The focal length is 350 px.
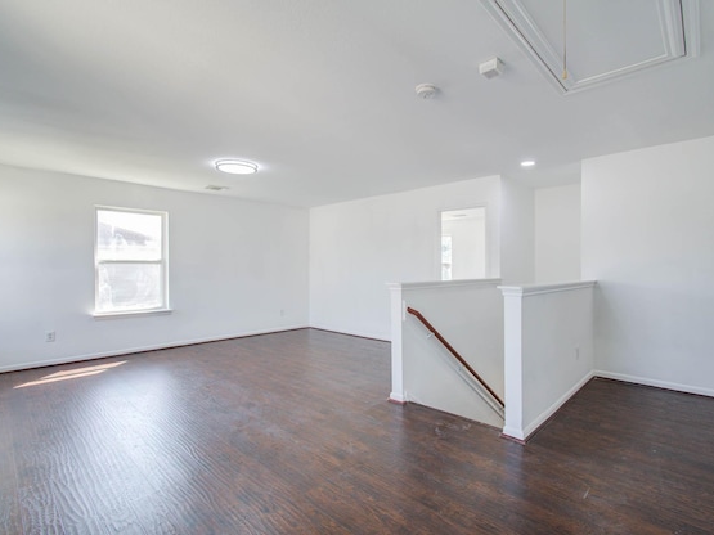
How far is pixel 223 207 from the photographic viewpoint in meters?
6.38

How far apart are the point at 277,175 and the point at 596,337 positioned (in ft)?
14.7

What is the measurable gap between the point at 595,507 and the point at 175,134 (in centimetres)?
420

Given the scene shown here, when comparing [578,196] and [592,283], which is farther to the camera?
[578,196]

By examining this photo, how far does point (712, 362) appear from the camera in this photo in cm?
323

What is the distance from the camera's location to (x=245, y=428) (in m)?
2.80

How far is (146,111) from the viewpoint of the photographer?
2895 mm

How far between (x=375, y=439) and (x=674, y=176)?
154 inches

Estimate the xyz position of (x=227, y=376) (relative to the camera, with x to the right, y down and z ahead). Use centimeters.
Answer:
(-152, 128, 419)

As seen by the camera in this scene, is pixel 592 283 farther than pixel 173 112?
Yes

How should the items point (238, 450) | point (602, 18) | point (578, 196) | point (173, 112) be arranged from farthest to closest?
point (578, 196), point (173, 112), point (238, 450), point (602, 18)

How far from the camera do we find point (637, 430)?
2.59 metres

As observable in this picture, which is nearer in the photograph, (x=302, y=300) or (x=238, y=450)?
(x=238, y=450)

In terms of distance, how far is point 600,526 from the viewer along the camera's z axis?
1.63 meters

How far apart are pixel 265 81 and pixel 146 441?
2.73 m

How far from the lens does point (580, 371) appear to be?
3571mm

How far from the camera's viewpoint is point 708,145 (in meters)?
3.25

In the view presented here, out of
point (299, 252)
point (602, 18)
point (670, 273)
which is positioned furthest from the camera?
point (299, 252)

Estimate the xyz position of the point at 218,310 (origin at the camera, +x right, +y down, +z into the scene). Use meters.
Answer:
(-2.45, 0.76, 6.32)

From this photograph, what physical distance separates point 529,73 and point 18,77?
3.36 meters

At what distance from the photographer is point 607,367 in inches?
151

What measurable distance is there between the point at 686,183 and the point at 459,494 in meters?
3.77

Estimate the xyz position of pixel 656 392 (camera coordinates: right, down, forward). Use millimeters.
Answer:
(3002, 1255, 3360)
